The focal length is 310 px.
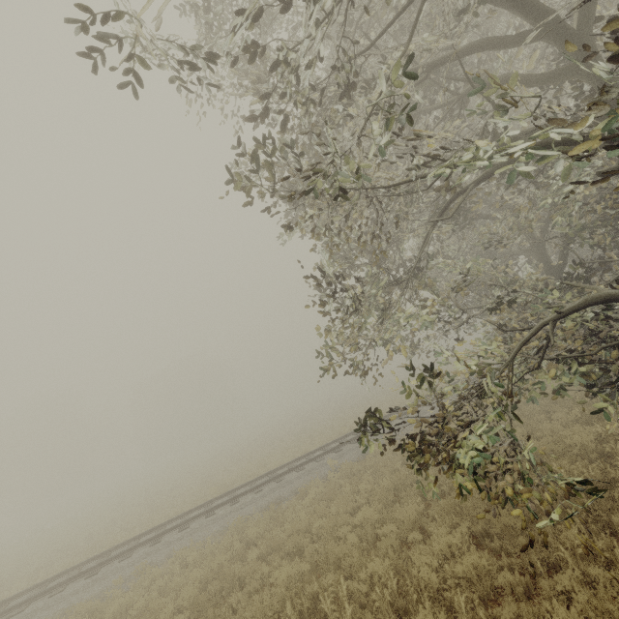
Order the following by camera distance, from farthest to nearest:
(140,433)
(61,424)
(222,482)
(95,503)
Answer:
(140,433)
(61,424)
(95,503)
(222,482)

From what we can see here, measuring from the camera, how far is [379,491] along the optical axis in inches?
372

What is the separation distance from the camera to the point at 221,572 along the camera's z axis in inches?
323

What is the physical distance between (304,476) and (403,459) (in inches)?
182

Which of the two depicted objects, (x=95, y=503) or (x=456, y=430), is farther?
(x=95, y=503)

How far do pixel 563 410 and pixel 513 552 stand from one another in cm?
744

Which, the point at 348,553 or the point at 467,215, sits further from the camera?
the point at 467,215

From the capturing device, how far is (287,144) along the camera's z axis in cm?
480

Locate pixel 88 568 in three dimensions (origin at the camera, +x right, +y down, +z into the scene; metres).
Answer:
(-8.36, 9.79, 11.71)

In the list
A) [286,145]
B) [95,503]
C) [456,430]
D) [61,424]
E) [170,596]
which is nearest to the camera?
[286,145]

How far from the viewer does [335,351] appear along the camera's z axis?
766cm

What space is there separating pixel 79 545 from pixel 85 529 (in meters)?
3.76

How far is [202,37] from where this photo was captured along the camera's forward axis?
668cm

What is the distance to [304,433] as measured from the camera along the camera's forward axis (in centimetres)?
2828

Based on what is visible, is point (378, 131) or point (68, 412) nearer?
point (378, 131)

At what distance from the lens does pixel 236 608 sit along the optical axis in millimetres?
7199

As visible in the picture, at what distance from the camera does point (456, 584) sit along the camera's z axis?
217 inches
